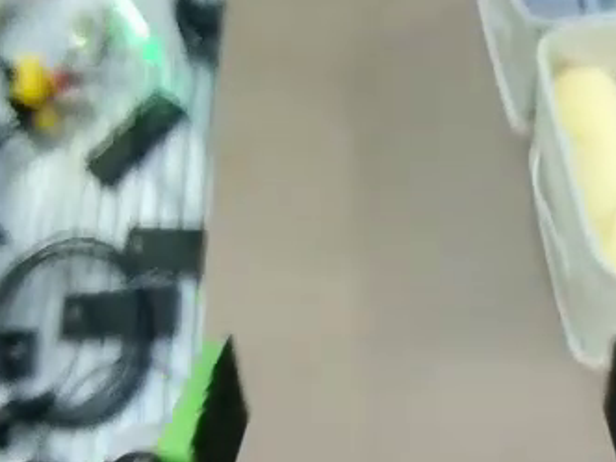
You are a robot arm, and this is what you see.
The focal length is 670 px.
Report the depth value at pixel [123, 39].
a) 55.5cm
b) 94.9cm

b

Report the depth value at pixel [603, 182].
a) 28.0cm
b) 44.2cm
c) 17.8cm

b

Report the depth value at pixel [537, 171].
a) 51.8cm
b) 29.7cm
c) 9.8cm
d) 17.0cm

a

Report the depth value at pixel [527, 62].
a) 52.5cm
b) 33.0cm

a

